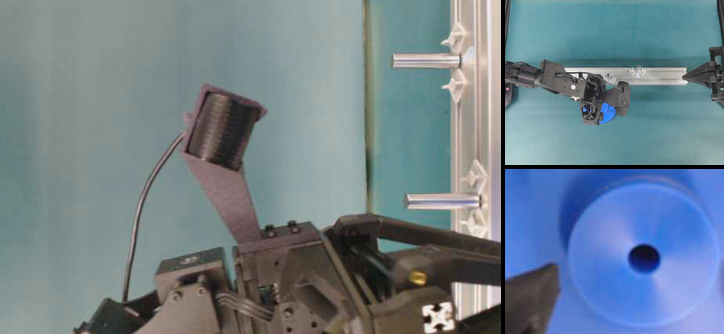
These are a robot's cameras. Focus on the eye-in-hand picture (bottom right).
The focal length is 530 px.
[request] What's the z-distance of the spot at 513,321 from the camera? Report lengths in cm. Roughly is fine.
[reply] 14
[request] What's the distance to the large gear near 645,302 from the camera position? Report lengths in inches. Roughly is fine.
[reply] 8
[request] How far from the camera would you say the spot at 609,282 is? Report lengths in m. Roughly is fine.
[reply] 0.20
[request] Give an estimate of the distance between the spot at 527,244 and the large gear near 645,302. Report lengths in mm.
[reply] 52
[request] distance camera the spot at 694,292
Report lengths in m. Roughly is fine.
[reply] 0.20
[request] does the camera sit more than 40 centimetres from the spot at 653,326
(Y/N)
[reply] N
